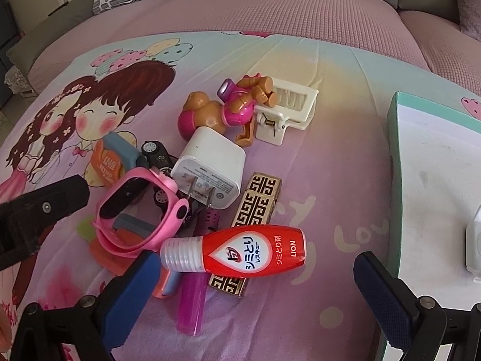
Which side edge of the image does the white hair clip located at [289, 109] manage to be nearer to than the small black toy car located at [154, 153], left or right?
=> right
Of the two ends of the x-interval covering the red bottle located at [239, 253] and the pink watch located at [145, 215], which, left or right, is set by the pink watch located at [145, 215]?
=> left
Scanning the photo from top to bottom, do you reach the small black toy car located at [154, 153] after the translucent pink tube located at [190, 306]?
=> no
